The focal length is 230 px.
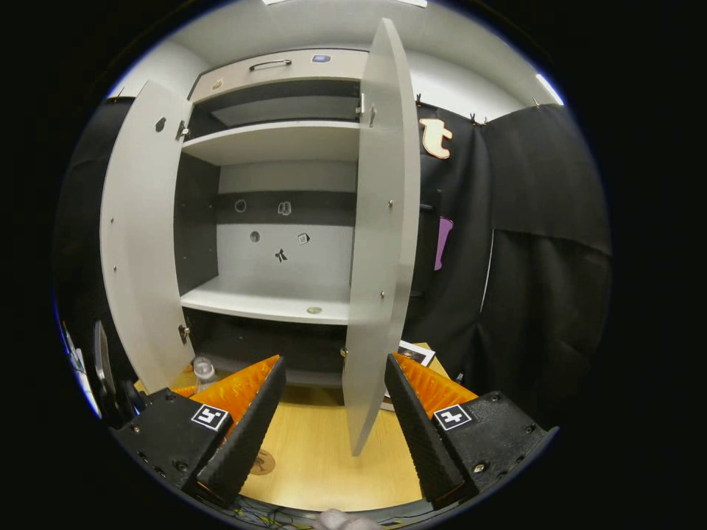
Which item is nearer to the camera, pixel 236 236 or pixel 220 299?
pixel 220 299

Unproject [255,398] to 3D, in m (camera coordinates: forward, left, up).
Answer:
(0.083, 0.048, -0.075)

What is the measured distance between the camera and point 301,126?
0.34 meters

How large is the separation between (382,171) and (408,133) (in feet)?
0.27

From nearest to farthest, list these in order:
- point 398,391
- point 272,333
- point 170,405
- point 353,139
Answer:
point 170,405 < point 398,391 < point 353,139 < point 272,333

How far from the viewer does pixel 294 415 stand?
0.42 metres

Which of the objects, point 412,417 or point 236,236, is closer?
point 412,417

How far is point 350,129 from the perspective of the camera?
1.174 feet

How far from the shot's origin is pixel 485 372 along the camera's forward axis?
3.194 feet

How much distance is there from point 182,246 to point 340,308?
454 mm

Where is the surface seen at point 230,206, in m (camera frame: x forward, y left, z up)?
(0.622, 0.391, 0.227)

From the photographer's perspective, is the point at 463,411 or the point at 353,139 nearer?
the point at 463,411

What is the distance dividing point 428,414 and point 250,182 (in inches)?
29.57

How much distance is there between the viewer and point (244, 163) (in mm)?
573

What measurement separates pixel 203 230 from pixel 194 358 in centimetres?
43.4

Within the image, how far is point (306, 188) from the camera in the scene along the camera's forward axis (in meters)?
0.64

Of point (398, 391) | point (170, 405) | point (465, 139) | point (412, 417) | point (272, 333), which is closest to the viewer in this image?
point (170, 405)

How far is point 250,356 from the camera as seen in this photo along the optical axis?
49.0 cm

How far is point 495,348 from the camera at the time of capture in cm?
95.7

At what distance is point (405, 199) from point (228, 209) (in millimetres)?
649

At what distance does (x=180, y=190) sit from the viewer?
0.40 m

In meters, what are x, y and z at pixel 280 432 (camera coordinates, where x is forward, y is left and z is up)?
(0.352, 0.160, -0.447)

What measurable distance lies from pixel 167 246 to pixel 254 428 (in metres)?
0.52
